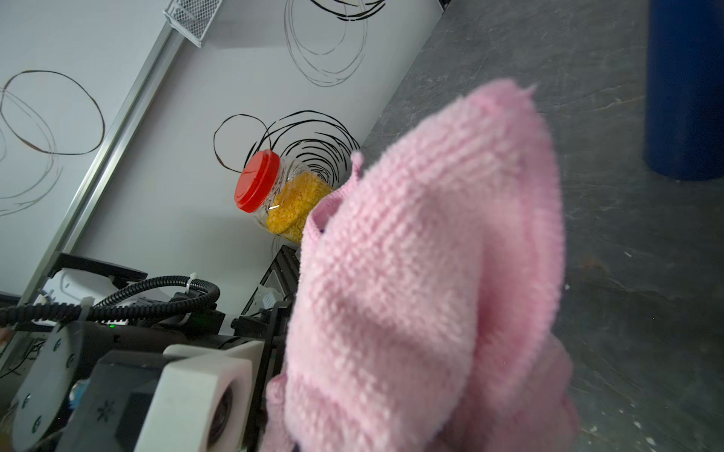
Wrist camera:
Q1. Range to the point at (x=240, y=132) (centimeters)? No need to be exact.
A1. 54

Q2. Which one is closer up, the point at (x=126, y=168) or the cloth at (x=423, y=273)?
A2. cloth at (x=423, y=273)

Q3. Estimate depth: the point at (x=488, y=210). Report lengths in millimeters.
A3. 45

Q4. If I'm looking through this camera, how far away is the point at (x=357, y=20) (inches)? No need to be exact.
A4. 23

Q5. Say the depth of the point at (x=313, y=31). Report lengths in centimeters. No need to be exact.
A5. 54

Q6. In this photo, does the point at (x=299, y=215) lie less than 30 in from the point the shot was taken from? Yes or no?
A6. Yes

